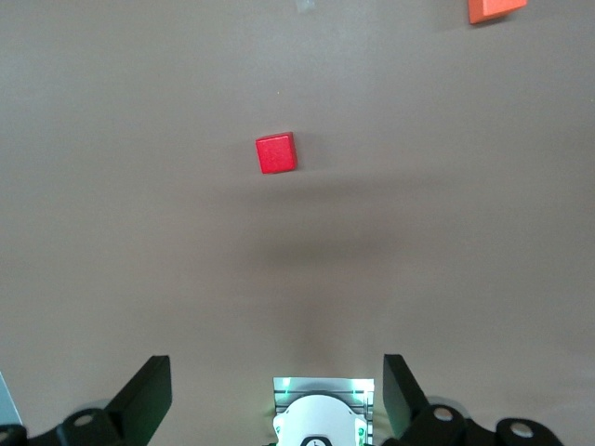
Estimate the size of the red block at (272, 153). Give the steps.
True size ≈ 5.3 cm
Edge pixels: (258, 156), (295, 150)
Size in pixels = √((295 - 258)² + (156 - 150)²) = 37 px
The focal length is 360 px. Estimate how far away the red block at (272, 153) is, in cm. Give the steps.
Distance from the camera = focal length × true size / size in pixels = 360 × 5.3 / 37 = 51.6 cm
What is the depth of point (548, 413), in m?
0.693
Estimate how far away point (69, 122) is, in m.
0.567
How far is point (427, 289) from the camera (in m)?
0.620
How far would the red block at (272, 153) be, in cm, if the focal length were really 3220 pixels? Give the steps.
Distance from the camera = focal length × true size / size in pixels = 3220 × 5.3 / 37 = 461.2 cm
